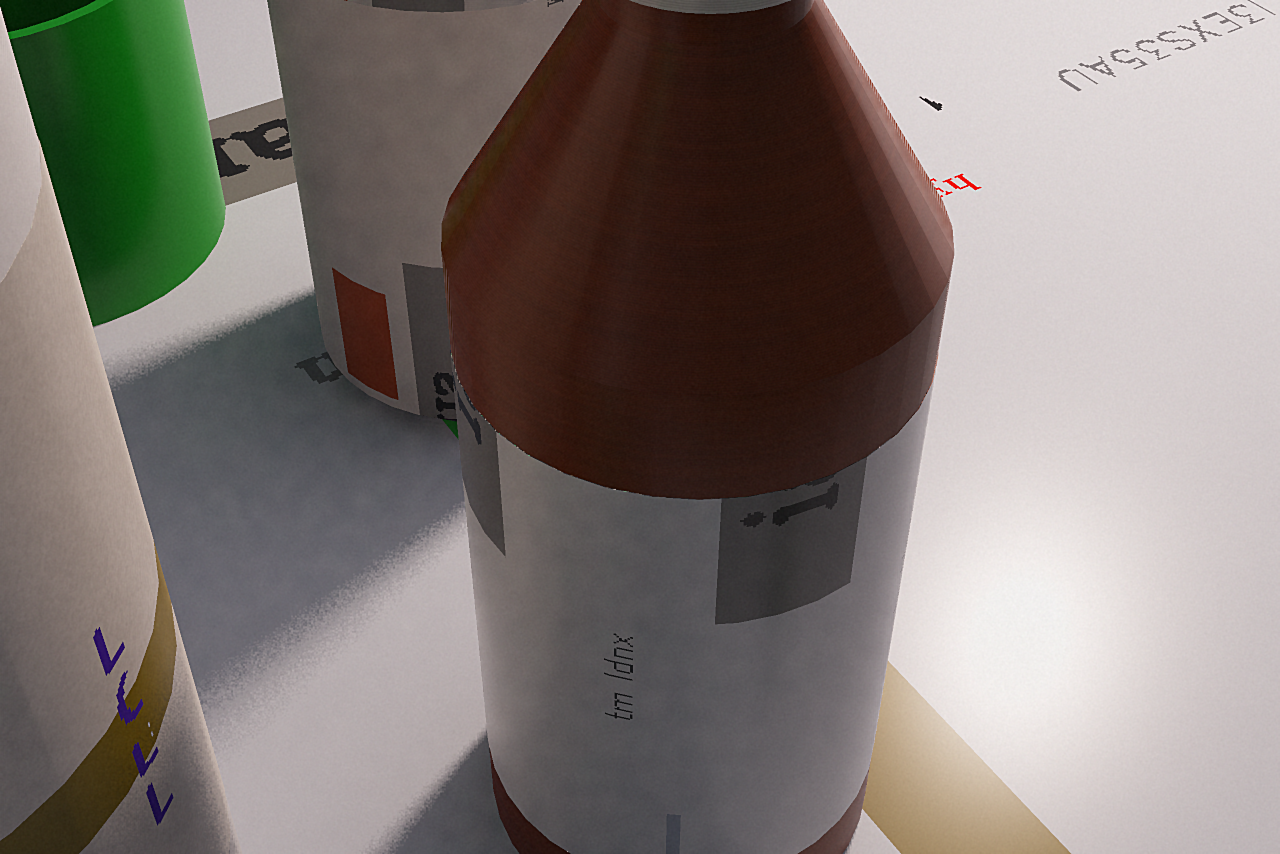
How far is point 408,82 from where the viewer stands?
304 millimetres

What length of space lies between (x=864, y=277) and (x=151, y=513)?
0.200m

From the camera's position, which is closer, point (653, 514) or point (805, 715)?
point (653, 514)

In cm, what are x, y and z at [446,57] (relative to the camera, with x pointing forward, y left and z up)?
(30.0, 3.5, 6.6)

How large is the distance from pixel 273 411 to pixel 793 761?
168 mm

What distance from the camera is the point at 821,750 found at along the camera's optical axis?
0.839ft

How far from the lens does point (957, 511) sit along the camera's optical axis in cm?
35.0

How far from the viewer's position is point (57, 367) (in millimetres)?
170

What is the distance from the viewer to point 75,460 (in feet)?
0.577

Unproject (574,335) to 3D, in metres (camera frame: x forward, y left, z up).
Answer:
(0.198, 0.008, 0.011)

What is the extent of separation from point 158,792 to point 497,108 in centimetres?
14.8

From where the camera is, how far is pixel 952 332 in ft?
1.288

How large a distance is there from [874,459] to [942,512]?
139 millimetres

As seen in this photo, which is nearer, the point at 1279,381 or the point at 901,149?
the point at 901,149

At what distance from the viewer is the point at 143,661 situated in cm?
20.0

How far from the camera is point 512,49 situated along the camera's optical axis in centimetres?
30.1

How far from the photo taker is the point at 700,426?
0.655 feet

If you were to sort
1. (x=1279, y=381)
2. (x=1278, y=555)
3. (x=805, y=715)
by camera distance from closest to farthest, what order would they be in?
(x=805, y=715) → (x=1278, y=555) → (x=1279, y=381)

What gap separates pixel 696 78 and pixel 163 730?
104 millimetres

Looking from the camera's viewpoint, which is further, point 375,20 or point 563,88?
point 375,20

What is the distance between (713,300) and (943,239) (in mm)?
38

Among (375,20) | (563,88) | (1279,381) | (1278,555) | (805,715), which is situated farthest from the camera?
(1279,381)

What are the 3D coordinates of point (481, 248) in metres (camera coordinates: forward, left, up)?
(0.208, 0.020, 0.022)
